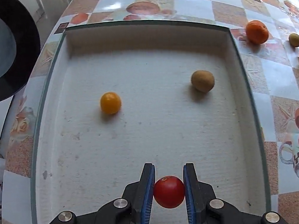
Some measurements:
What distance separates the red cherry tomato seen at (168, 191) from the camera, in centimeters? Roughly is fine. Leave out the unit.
10
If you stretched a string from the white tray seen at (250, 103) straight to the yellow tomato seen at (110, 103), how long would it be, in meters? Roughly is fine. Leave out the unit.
0.14
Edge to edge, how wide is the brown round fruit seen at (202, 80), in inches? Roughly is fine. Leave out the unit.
1
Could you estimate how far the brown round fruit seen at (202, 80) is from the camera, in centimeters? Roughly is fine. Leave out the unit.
18
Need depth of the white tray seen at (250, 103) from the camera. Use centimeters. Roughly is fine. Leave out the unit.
17
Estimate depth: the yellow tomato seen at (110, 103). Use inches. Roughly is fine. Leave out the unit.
7
